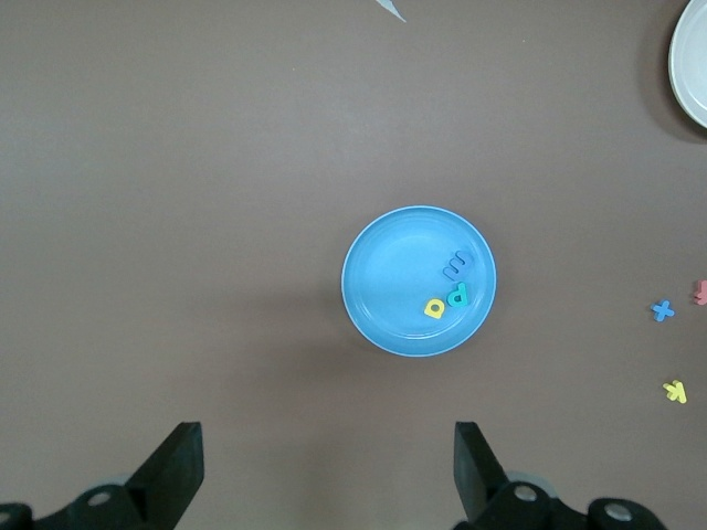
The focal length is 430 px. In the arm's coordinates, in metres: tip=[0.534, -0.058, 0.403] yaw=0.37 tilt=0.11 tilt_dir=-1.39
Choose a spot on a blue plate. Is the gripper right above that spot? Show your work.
Blue plate: pixel (411, 258)
Spot straight below the gripper: (355, 257)
Error right in the picture ≈ 0.072 m
Error up in the picture ≈ -0.004 m
Picture right, in the arm's axes = (cos(yaw), sin(yaw)) = (cos(0.37), sin(0.37)) = (0.932, 0.362)
Picture up, in the arm's axes = (-sin(yaw), cos(yaw)) = (-0.362, 0.932)
Move = error right × picture right + error up × picture up = 0.072 × (0.932, 0.362) + (-0.004) × (-0.362, 0.932) = (0.069, 0.022) m
Goal = tip + move = (0.534, -0.058) + (0.069, 0.022) = (0.603, -0.036) m
Distance to move = √(0.069² + 0.022²) = 0.072 m
Lined up (within 0.02 m)? 0.072 ≥ 0.02, so no
